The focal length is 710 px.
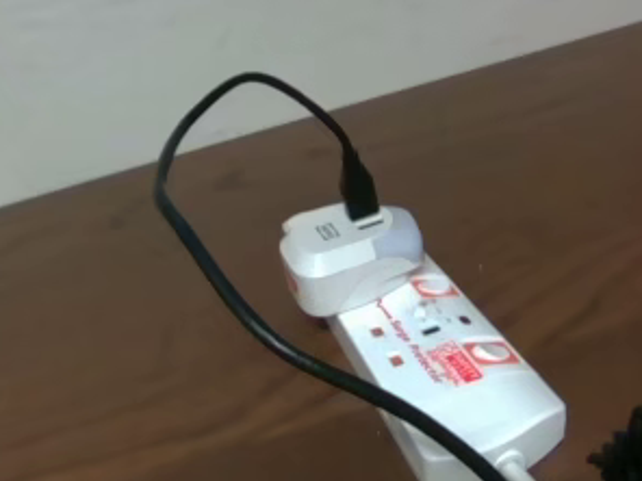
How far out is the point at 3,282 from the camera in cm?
46.3

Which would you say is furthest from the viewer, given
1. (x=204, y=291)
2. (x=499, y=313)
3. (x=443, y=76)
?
(x=443, y=76)

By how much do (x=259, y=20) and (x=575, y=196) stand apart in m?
0.283

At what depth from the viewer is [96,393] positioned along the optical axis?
360 mm

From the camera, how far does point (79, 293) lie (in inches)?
17.26

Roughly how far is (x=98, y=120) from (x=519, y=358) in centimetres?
40.3

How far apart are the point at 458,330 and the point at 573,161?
0.702 feet

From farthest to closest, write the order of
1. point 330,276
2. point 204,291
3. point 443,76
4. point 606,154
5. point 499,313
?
point 443,76 → point 606,154 → point 204,291 → point 499,313 → point 330,276

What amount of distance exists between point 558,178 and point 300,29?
24.5 centimetres

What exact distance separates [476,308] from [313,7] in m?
0.333

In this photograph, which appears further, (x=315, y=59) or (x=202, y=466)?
(x=315, y=59)

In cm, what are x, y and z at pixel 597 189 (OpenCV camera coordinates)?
(17.0, -3.2, 45.9)

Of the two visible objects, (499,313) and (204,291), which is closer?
(499,313)

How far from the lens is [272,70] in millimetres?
596

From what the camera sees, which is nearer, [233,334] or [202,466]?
[202,466]

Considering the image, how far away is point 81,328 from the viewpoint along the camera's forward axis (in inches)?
16.12

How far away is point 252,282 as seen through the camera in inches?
16.72

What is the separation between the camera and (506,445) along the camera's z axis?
0.914 feet

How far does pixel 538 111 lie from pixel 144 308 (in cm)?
34.0

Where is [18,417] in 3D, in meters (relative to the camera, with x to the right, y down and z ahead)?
(-0.158, 0.092, 0.352)

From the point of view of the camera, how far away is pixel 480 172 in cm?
49.8

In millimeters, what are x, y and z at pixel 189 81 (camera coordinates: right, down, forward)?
(-111, -133, 579)

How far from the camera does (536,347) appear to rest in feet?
1.149
